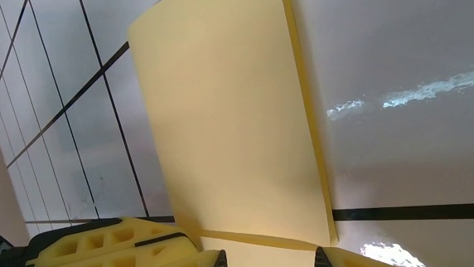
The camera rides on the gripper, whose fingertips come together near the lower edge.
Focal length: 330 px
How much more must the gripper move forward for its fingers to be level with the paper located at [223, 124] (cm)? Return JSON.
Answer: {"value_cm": 5.7}
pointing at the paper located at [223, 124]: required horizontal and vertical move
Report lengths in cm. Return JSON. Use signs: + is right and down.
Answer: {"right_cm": -1.9, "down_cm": -1.9}
